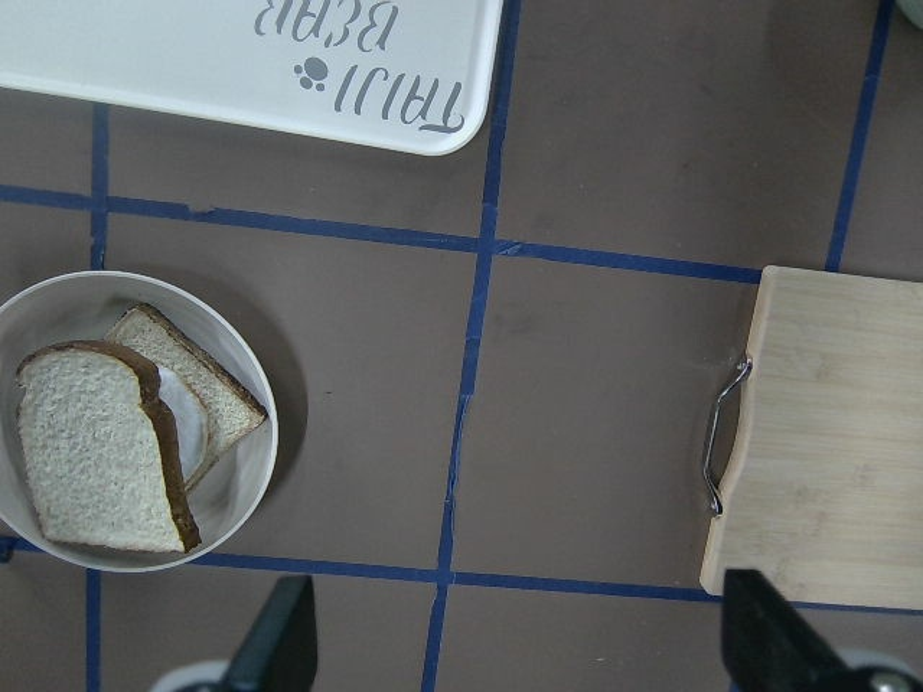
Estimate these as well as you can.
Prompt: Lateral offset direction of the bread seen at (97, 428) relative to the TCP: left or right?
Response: Left.

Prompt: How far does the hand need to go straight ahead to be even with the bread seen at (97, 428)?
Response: Approximately 240 millimeters.

